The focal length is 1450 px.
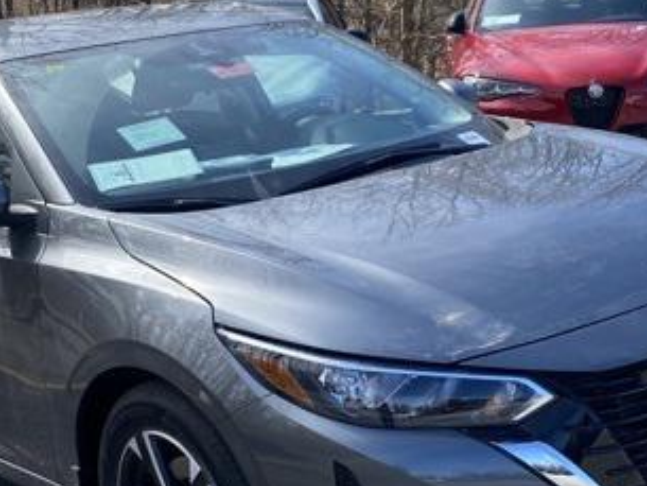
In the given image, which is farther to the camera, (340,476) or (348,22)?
(348,22)

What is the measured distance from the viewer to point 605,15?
10.7m

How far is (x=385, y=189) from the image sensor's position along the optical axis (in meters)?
4.04

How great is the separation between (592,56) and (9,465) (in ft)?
20.4

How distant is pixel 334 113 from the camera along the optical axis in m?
4.60

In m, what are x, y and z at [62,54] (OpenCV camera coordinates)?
(-0.82, -0.59, 4.59)

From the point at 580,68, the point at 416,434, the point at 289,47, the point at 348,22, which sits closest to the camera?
the point at 416,434

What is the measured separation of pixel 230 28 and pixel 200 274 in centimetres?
156

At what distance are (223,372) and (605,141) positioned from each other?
1.75 metres

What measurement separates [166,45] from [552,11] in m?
6.60

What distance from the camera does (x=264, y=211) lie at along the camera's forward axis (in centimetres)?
388

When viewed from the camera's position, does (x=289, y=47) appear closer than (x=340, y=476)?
No

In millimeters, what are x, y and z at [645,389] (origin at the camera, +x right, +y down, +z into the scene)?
(715, 325, 3224)

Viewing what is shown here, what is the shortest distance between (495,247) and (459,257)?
11 centimetres

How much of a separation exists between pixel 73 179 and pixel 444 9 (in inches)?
519

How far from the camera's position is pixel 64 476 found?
157 inches

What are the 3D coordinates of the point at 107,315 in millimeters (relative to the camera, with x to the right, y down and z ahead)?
(-555, 185, 3699)

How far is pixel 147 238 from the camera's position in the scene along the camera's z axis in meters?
3.76

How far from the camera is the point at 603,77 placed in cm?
931

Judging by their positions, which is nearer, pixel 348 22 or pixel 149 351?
pixel 149 351

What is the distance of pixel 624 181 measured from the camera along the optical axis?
406cm

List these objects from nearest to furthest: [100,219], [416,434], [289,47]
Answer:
[416,434] → [100,219] → [289,47]

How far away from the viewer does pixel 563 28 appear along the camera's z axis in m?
10.4
